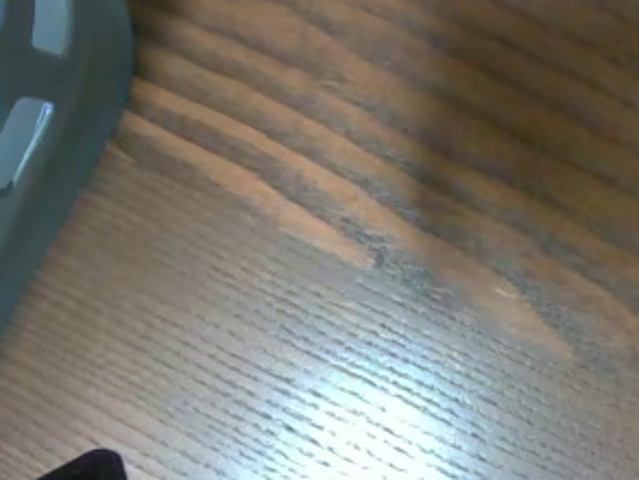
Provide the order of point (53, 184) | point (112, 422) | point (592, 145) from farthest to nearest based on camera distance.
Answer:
point (112, 422)
point (53, 184)
point (592, 145)

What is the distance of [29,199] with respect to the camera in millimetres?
195

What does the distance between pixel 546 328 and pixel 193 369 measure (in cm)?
10.3

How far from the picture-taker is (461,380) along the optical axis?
0.193 metres

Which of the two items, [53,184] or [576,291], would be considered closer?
[576,291]

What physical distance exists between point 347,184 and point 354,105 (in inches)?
0.86

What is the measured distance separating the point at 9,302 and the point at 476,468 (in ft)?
0.466

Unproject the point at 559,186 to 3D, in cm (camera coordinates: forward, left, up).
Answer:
(18.3, -6.4, 1.4)

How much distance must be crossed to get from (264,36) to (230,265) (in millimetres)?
65

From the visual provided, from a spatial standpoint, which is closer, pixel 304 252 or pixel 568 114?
pixel 568 114

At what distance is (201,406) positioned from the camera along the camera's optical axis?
21.7cm

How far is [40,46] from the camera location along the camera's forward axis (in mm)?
161

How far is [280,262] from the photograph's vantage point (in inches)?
8.17

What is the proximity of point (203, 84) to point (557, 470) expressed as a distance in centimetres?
14.7

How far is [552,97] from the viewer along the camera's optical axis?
0.182 metres

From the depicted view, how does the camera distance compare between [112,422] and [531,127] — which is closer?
[531,127]

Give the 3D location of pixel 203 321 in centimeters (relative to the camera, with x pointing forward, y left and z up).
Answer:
(21.5, 3.2, -2.4)

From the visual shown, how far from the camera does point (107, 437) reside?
22.7 centimetres

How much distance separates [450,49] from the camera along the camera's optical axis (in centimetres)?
19.0

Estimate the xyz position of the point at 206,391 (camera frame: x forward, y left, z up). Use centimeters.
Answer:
(21.6, 3.2, -4.4)

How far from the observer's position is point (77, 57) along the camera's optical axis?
177 mm

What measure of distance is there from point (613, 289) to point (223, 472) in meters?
0.124

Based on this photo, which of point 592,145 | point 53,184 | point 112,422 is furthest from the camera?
point 112,422
